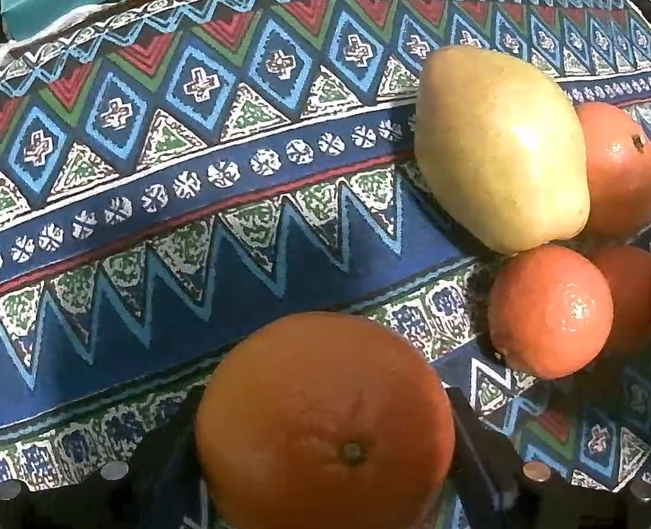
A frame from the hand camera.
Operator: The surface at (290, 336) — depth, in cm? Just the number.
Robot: 8.9
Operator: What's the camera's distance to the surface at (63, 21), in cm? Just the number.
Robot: 21.3
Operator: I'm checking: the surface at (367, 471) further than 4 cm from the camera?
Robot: yes
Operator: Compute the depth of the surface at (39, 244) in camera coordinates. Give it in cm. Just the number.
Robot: 11.8
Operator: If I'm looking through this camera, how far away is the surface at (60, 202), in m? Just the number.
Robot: 0.124
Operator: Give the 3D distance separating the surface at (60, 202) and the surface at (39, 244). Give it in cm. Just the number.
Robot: 1.8
